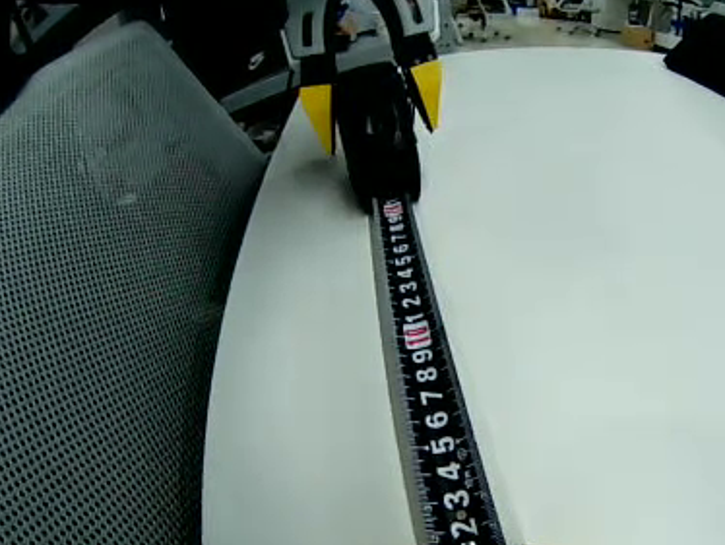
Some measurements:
(1) From the camera's viewpoint, is pixel 223,377 closer in than pixel 311,480? Reply YES or NO.
Solution: NO
(2) Please report the distance between the lens and pixel 627,317. Use inches.
Solution: It's 6.3 in away.
(3) Pixel 326,423 is how far from the camera in inches?
Solution: I'd estimate 6.4 in.
(4) Pixel 526,12 or pixel 642,231, farther from camera?
Solution: Looks like pixel 526,12.
(5) Can you tell how far pixel 278,72 is from the camera in inches?
Solution: Roughly 39.6 in from the viewpoint.
